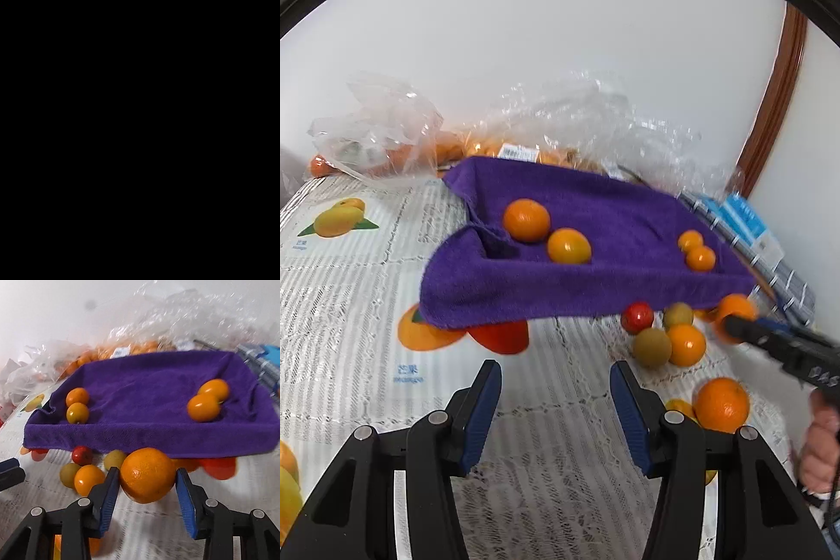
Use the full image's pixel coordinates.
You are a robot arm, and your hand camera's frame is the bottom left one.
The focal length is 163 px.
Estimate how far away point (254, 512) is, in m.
0.063
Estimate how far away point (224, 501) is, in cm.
12.0
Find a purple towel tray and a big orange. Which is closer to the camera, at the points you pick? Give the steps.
Purple towel tray: pixel (152, 433), depth ≈ 14.8 cm
Big orange: pixel (147, 474), depth ≈ 9.6 cm
Comparison: 9.6 < 14.8
Closer: big orange
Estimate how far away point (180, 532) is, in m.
0.110
